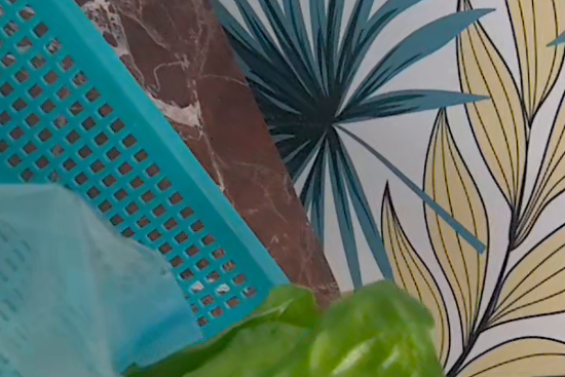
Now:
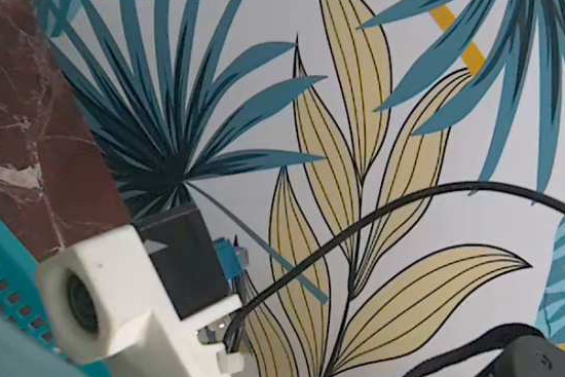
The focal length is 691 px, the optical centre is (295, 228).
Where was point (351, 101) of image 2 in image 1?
[522, 34]
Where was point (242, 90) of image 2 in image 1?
[401, 27]
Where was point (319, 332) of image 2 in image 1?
[475, 282]
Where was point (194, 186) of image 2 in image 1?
[344, 129]
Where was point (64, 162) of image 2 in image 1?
[219, 102]
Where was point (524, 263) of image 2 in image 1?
out of view
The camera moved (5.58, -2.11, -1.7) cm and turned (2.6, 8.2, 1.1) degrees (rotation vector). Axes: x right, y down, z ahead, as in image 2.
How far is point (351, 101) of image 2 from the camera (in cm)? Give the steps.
In image 1: (522, 34)
Lens distortion: small, but non-square pixels can throw off triangulation
Depth ≈ 66.3 cm
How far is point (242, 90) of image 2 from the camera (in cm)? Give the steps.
In image 1: (401, 27)
Lens distortion: small, but non-square pixels can throw off triangulation
Depth ≈ 70.3 cm
